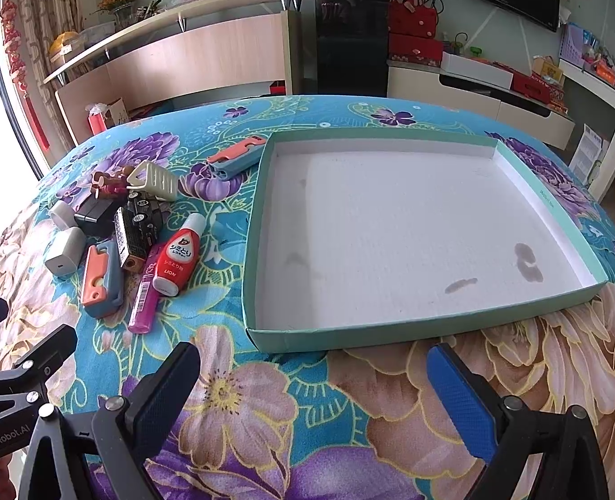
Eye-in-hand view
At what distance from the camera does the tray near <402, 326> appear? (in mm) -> 131 millimeters
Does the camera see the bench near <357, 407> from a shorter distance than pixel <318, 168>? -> yes
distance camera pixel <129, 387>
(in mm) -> 134 millimeters
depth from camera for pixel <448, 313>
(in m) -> 0.159 meters
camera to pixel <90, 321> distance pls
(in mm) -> 169 millimeters
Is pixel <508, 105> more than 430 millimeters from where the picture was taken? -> yes
